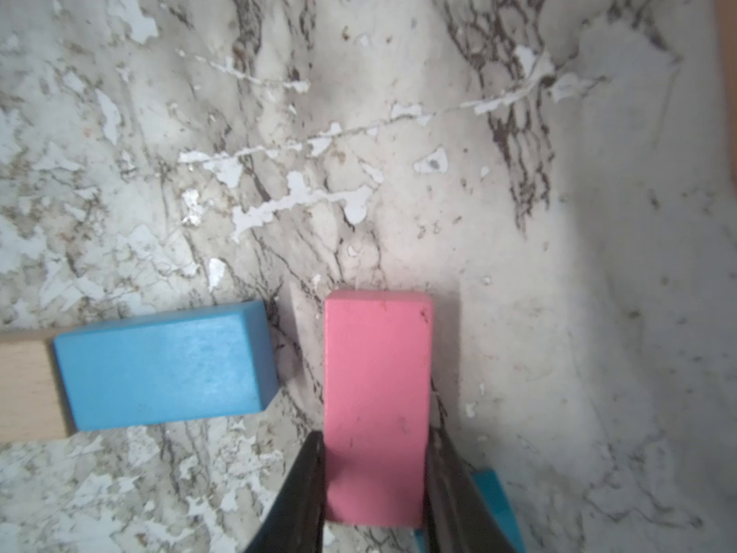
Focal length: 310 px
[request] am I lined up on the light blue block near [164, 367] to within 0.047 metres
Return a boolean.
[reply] false
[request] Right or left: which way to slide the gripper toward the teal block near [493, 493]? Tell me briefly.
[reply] Should be right.
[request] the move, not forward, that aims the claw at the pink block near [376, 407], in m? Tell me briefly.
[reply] Go 0.002 metres to the right and 0.022 metres up.
